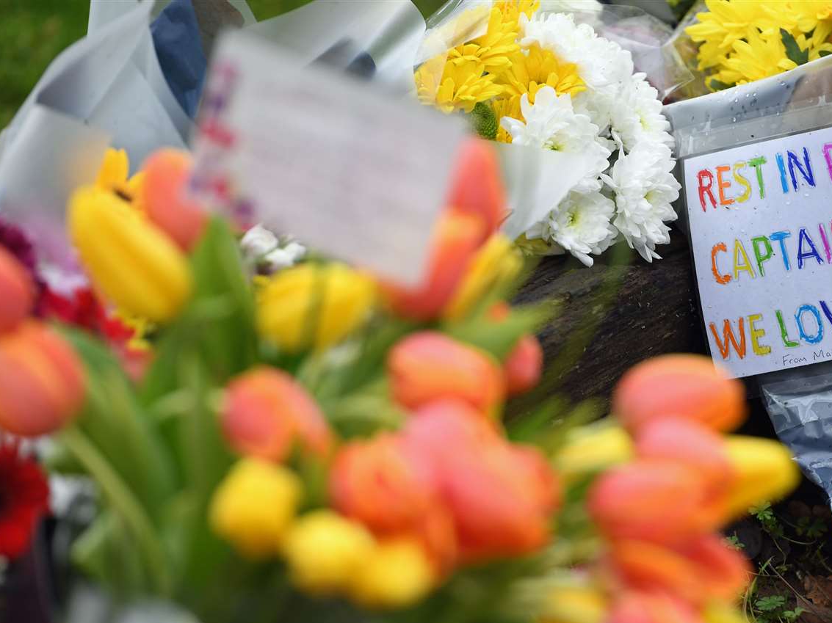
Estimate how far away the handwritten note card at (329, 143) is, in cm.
208.1
